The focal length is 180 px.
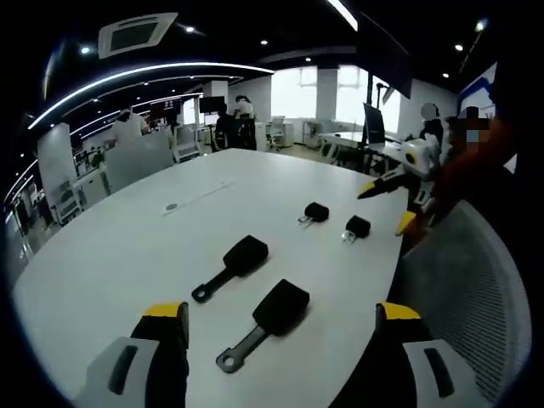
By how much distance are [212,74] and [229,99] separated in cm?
126.5

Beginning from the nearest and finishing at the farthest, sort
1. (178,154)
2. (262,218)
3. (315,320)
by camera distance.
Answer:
(315,320) < (262,218) < (178,154)

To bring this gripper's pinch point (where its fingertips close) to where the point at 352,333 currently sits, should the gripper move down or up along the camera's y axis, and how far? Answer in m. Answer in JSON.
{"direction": "down", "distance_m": 0.105}

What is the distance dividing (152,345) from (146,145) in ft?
3.939

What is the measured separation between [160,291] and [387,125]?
4.350 metres

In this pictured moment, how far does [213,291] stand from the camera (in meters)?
0.261

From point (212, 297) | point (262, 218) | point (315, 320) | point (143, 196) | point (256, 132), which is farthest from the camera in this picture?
point (256, 132)

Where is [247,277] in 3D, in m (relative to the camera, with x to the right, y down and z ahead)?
(-0.055, 0.105, 0.291)

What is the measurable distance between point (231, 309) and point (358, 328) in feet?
0.616

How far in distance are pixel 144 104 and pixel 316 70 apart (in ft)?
18.686

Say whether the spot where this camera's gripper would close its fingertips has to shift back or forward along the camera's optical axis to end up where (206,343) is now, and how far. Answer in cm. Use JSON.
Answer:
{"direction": "forward", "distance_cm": 7.0}

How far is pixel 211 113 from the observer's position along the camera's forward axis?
3259mm

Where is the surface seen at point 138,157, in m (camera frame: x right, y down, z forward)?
(-0.855, -0.354, 0.800)

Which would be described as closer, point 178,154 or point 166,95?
point 178,154

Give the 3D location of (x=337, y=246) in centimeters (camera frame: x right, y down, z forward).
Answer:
(11.8, 6.3, 35.0)

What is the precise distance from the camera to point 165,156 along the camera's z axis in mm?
937

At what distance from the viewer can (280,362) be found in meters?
0.170

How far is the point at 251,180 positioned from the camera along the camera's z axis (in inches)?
25.86

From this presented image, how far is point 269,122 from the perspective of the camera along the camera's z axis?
420.3 centimetres

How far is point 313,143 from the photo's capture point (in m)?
4.289

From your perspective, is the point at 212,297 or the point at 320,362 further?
the point at 212,297

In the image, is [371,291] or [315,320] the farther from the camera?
[371,291]

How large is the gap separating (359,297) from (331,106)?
4.666 meters

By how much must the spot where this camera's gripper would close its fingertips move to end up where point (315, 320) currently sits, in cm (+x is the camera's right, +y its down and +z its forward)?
(4.7, 8.9, 10.7)

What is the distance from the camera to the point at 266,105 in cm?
484.0

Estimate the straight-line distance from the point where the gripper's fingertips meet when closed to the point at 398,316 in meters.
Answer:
0.075

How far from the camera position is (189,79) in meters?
4.120
